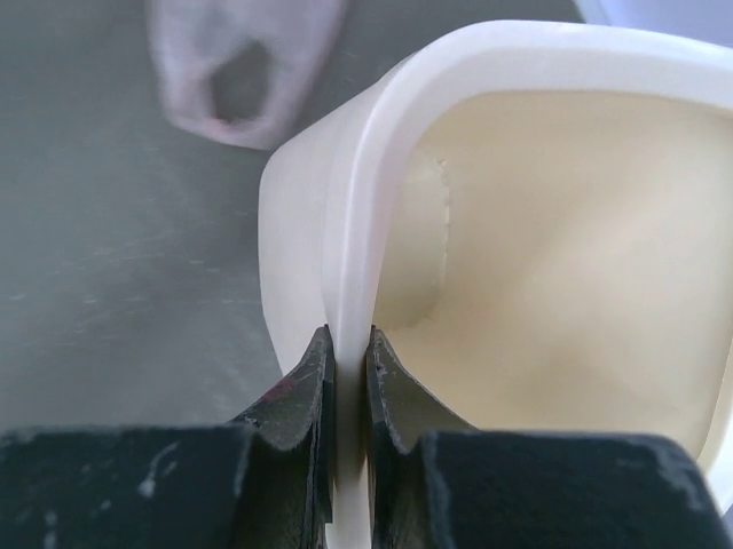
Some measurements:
distance from camera to the spot at x=205, y=328: 40.7 cm
z offset the spot at x=149, y=146 from the spot at x=576, y=312: 13.3 cm
viewer distance to the spot at x=359, y=17: 39.1 cm
the spot at x=263, y=104 depth value: 38.8 cm
the spot at x=149, y=146 to the spot at x=196, y=372 straight line: 20.3 cm
the spot at x=100, y=305 observed depth: 38.8 cm
true distance the spot at x=359, y=17 to the spot at x=205, y=328: 30.9 cm
